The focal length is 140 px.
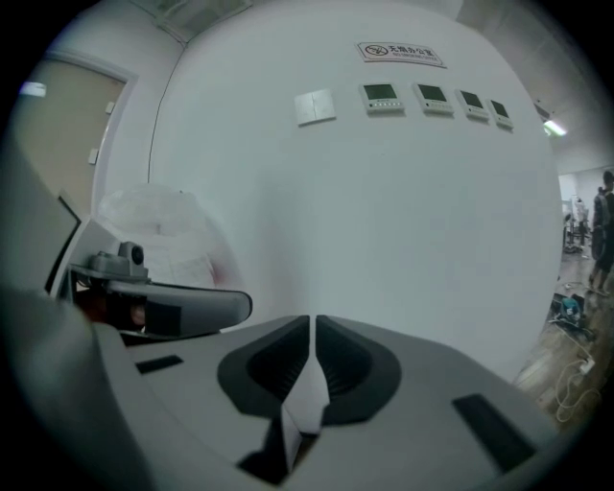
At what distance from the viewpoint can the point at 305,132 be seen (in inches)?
10.70

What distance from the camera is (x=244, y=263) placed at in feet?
1.15

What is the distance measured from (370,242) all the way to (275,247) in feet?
0.67

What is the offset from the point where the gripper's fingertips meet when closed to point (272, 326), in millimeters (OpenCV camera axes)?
(-17, 1, -20)

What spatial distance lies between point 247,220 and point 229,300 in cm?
26.8

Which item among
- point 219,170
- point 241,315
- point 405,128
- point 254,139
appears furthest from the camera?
point 219,170

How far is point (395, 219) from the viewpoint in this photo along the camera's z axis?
25.5cm

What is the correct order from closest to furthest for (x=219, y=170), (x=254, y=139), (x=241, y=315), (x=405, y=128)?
1. (x=241, y=315)
2. (x=405, y=128)
3. (x=254, y=139)
4. (x=219, y=170)

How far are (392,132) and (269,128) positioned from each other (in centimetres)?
28.0

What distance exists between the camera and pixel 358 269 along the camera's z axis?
11.21 inches

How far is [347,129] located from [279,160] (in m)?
0.16

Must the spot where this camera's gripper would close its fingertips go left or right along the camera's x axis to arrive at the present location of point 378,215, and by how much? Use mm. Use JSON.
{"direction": "right", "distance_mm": 141}

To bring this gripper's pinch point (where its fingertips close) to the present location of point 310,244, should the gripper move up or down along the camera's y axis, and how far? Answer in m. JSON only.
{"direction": "up", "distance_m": 0.054}

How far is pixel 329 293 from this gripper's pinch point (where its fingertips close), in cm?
21.2

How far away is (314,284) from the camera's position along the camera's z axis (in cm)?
31.1

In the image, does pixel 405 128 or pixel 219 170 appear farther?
pixel 219 170

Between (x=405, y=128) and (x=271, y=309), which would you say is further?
(x=271, y=309)

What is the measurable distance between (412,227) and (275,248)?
29.0cm

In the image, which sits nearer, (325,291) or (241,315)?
(241,315)

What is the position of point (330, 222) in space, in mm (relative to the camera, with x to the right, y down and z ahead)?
(42, -44, 287)

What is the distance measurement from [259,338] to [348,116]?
387mm

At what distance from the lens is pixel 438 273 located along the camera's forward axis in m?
0.24

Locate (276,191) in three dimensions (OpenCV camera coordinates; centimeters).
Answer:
(-7.2, -11.8, 30.4)

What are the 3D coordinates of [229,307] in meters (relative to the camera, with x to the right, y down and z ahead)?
(-0.060, 0.047, 0.096)

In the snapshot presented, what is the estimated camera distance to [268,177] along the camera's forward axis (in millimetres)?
305

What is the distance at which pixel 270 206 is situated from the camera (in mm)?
313

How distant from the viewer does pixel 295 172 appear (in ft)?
0.95
